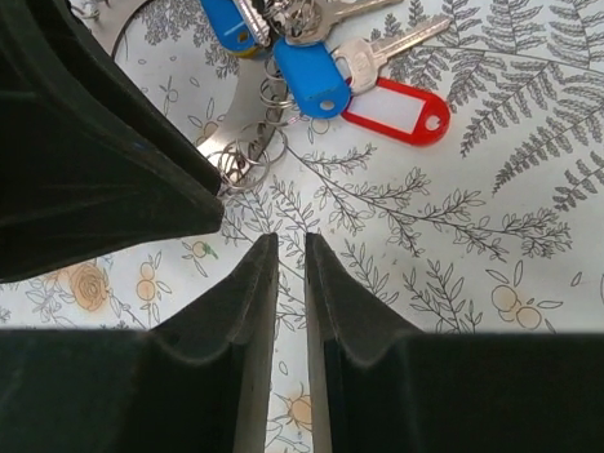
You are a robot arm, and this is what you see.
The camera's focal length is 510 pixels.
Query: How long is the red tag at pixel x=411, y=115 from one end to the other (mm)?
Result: approx. 40mm
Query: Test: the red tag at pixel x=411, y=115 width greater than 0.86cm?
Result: yes
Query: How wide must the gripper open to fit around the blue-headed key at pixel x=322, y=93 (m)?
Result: approx. 0.021m
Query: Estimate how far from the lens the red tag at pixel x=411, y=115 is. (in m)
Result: approx. 0.205m
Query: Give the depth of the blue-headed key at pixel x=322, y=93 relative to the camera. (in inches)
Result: approx. 8.1in
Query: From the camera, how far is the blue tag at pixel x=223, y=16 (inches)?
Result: approx. 9.2in
